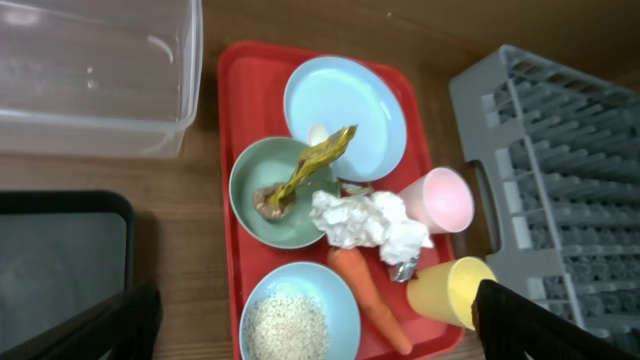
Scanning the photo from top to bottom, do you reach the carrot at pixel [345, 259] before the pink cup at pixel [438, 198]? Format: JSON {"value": "no"}
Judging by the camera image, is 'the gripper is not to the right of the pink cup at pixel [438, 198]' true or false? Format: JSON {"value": "true"}
